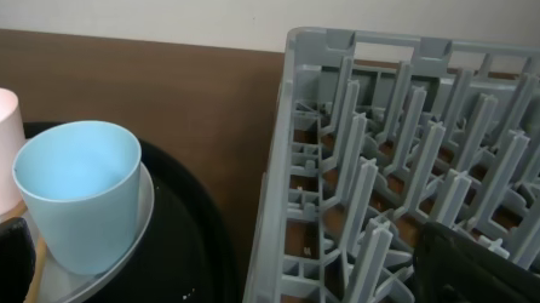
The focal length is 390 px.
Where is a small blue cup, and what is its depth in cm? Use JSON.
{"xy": [78, 164], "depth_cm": 27.8}
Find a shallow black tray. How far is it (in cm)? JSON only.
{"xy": [177, 279], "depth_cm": 26.8}
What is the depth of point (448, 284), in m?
0.082
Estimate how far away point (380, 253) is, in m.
0.196
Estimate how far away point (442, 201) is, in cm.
24.0
